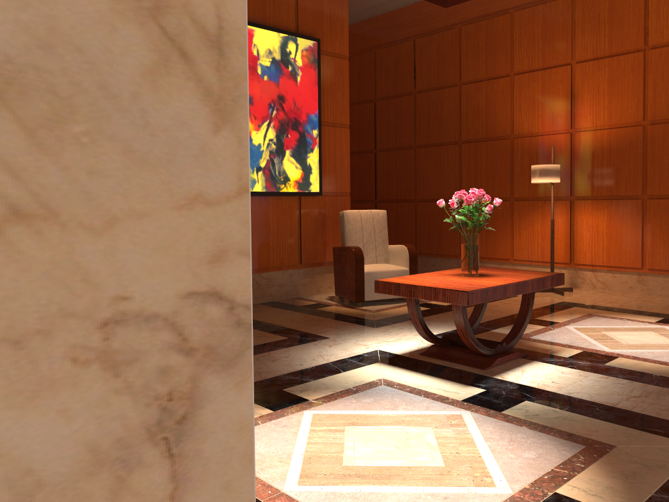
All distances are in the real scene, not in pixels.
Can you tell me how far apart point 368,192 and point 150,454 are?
915 cm

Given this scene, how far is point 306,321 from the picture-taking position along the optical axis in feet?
16.8

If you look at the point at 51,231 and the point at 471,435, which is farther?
the point at 471,435

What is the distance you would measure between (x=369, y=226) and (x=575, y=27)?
3.43 m

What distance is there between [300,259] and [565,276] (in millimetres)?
3248

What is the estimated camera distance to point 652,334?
4452 millimetres

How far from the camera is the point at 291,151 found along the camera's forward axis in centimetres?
619

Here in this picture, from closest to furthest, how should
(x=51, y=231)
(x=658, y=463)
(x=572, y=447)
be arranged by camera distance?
(x=51, y=231) < (x=658, y=463) < (x=572, y=447)

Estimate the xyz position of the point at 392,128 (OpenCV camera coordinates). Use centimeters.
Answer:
(89, -153, 894)

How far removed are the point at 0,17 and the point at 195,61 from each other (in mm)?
80

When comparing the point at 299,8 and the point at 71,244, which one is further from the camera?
the point at 299,8

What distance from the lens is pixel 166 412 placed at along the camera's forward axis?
0.26 metres

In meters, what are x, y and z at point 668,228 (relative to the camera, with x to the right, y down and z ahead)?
(3.54, 0.01, 6.14)

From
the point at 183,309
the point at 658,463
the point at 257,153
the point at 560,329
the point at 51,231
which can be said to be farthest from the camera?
the point at 257,153

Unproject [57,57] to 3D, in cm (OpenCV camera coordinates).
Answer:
(-11, -7, 23)

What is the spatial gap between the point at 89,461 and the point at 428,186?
27.5 ft

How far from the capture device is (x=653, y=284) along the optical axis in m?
6.31

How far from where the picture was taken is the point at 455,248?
816 centimetres

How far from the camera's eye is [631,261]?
21.1 ft

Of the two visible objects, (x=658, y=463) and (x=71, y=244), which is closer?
(x=71, y=244)

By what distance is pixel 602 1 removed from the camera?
655 centimetres

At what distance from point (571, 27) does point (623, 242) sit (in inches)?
102

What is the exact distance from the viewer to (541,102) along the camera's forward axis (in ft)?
23.4
